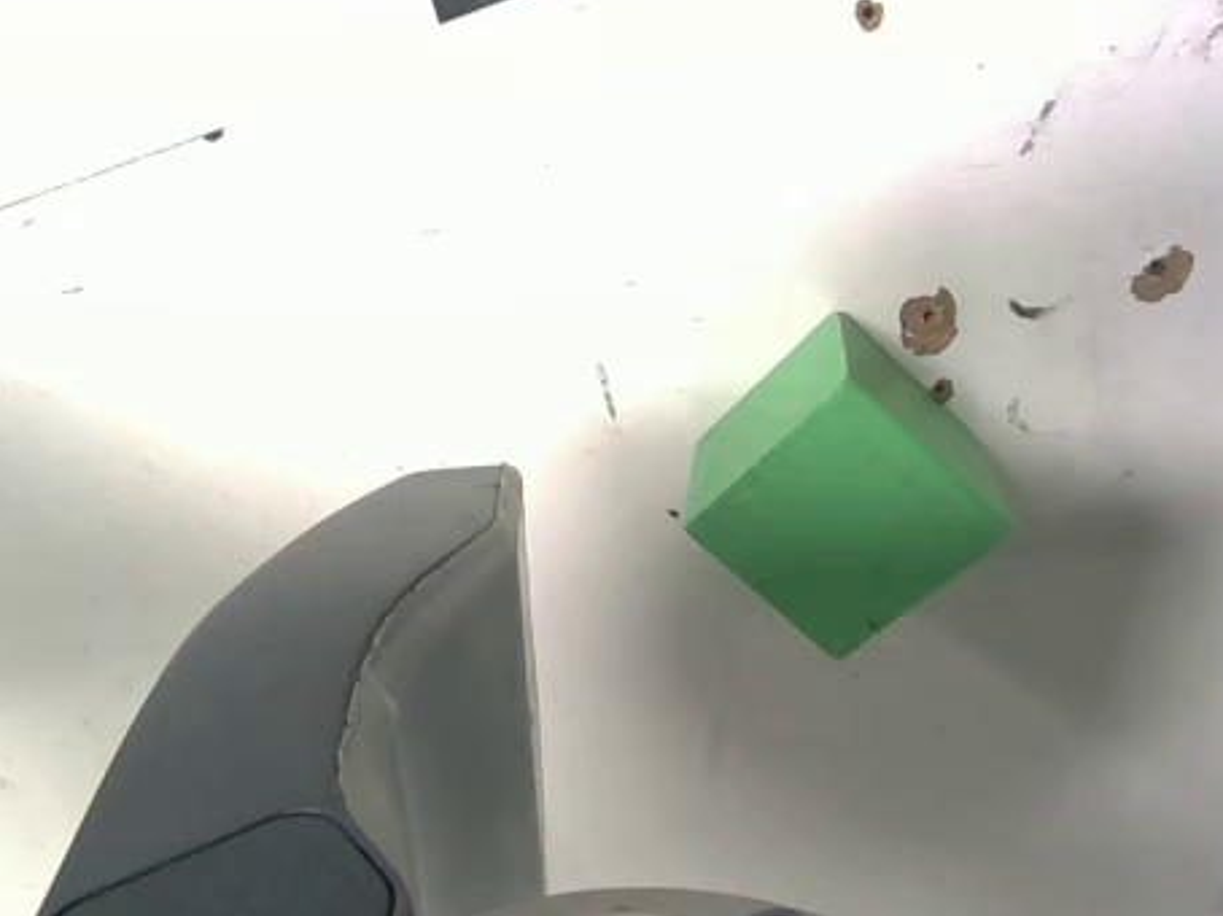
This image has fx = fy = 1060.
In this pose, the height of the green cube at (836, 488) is 41 mm.
